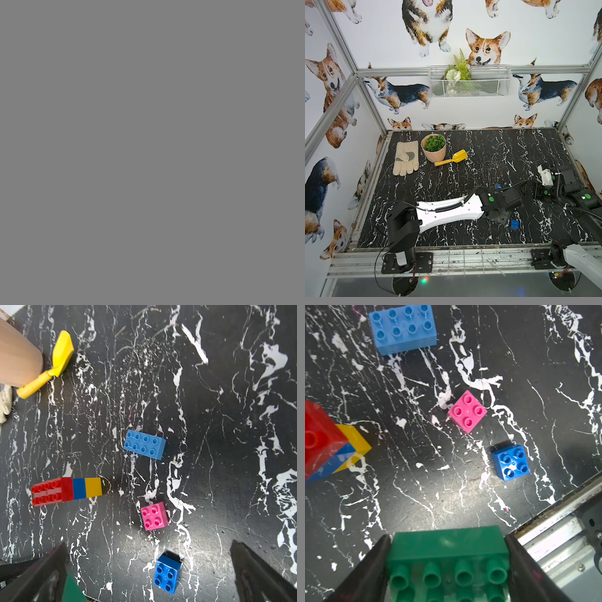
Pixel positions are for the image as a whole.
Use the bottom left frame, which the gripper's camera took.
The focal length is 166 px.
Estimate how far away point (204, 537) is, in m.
0.228
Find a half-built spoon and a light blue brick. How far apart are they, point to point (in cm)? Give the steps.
Half-built spoon: at (69, 490), depth ≈ 23.9 cm
Light blue brick: at (144, 444), depth ≈ 26.1 cm
Gap across the image ≈ 12.4 cm
Depth gap = 26.1 - 23.9 = 2.2 cm
Distance = √(gap across the image² + depth gap²) = √(12.4² + 2.2²) = 12.6 cm
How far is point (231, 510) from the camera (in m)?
0.217
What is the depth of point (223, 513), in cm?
22.1
